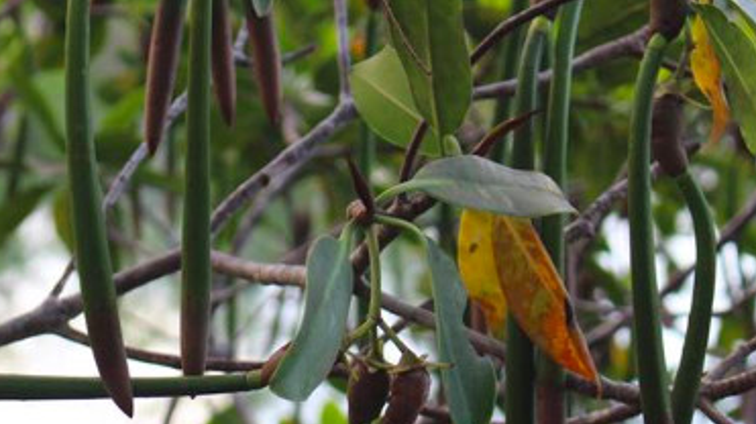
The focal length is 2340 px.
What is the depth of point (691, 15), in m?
1.044
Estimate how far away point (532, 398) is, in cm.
97.0
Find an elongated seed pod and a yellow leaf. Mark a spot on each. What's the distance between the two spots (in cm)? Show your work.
Elongated seed pod: pixel (524, 378), depth ≈ 97.4 cm
Yellow leaf: pixel (538, 296), depth ≈ 95.2 cm
Offset in the image plane ≈ 3.4 cm
Depth offset = 97.4 − 95.2 = 2.2 cm
Total distance = √(offset in the image plane² + depth offset²) = √(3.4² + 2.2²) = 4.0 cm
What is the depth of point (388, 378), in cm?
95.1
